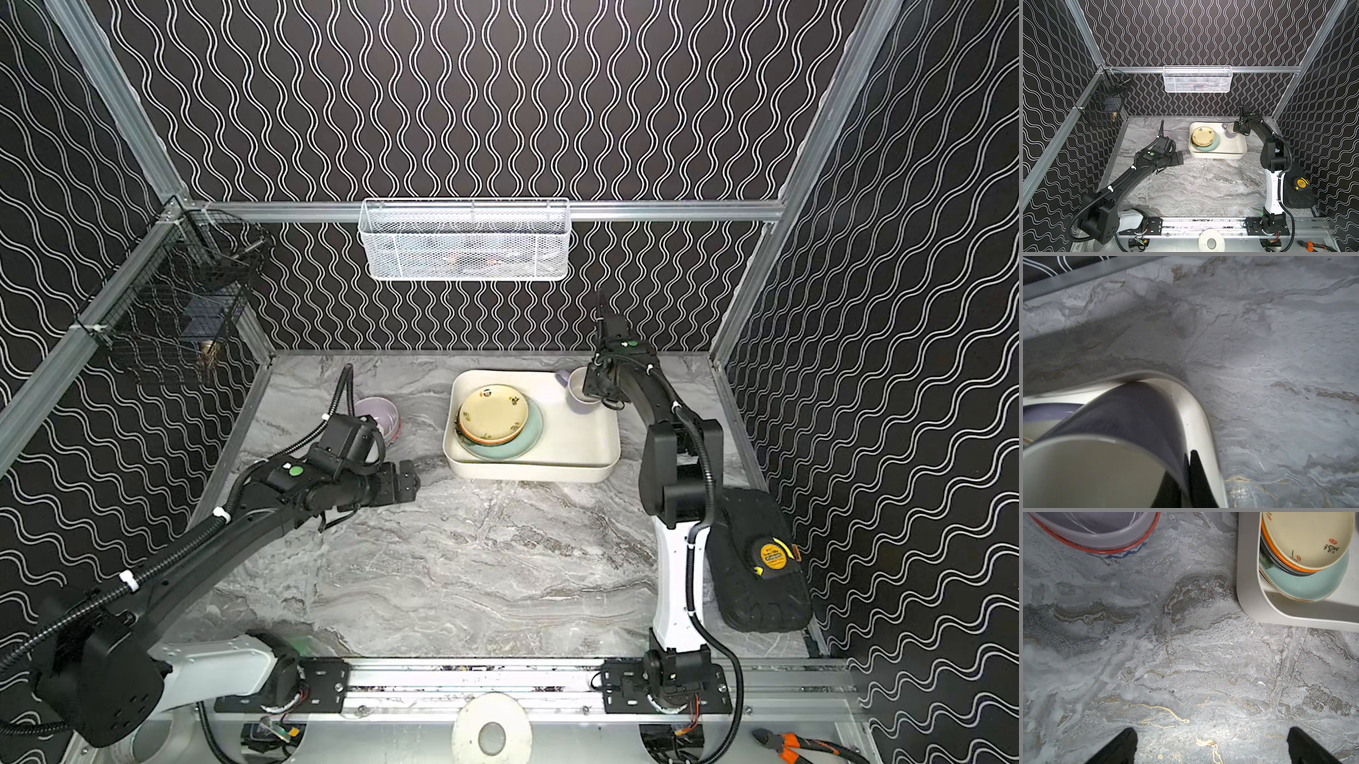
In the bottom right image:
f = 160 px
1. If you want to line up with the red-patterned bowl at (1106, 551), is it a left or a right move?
left
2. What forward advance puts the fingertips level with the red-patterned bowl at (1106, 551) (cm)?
11.2 centimetres
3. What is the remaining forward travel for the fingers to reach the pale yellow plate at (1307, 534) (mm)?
227 millimetres
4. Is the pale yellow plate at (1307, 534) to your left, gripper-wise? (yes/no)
no
